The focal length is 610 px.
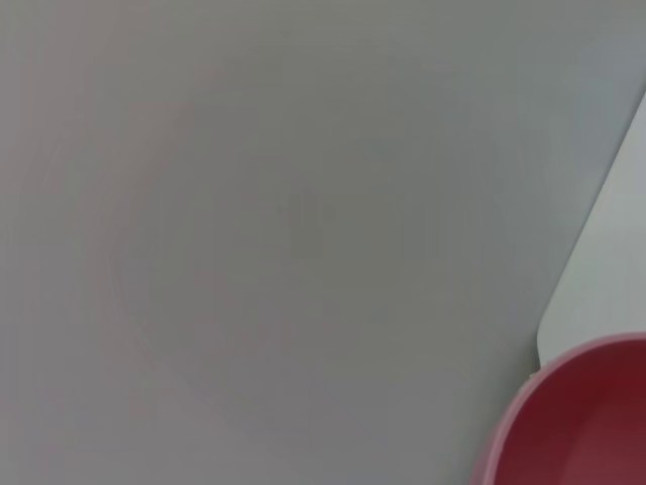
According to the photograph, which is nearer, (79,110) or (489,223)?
(79,110)

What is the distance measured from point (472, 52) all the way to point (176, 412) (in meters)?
0.335

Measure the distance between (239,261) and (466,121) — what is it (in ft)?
0.705

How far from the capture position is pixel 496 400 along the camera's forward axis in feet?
1.566

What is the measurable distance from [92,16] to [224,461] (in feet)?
0.838

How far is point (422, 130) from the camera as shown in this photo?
44.3 centimetres

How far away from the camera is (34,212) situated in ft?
1.013

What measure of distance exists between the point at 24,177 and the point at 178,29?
0.385 feet

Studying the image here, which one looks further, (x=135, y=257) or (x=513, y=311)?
(x=513, y=311)

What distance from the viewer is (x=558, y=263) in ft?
1.709

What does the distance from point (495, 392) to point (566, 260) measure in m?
0.135

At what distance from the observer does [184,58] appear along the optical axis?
350 mm

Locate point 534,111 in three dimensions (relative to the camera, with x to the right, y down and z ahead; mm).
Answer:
(179, -110, 509)

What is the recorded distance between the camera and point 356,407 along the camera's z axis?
1.341 feet

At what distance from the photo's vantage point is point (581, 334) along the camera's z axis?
1.519ft

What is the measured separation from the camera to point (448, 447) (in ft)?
1.478

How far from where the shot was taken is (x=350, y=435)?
406mm

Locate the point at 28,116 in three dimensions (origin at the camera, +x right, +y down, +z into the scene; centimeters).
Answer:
(-14.3, -6.4, 30.9)

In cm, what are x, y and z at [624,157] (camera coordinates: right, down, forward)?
(27.5, -7.9, 55.4)

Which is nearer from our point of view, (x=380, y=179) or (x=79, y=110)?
(x=79, y=110)

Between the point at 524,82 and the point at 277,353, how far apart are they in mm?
303
